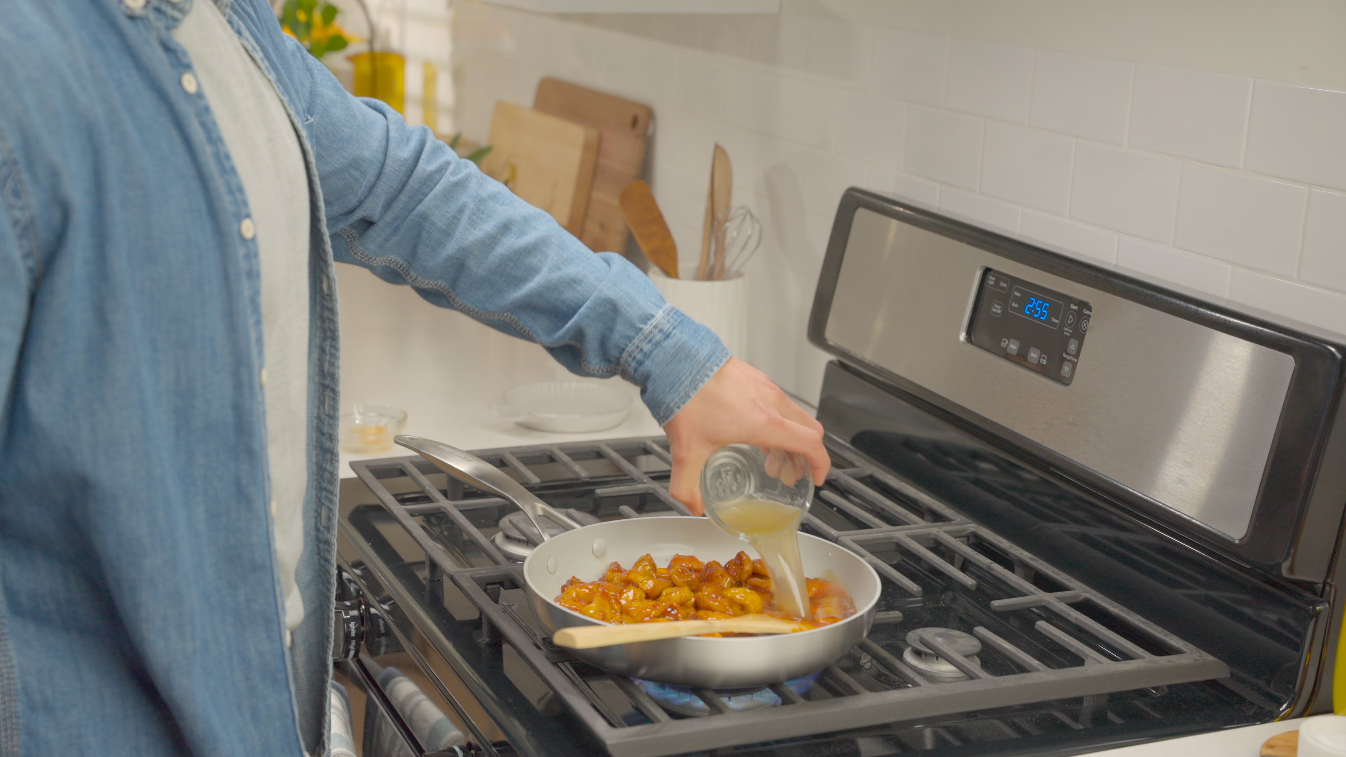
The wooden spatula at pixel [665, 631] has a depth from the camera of 1.4 metres.
